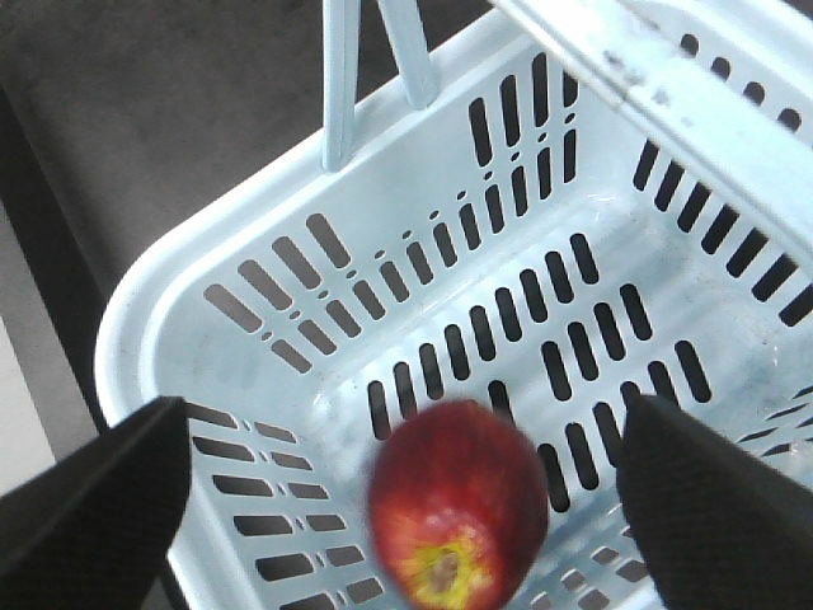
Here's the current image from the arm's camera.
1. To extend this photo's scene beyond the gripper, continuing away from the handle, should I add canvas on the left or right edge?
Left
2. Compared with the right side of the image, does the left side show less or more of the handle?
Less
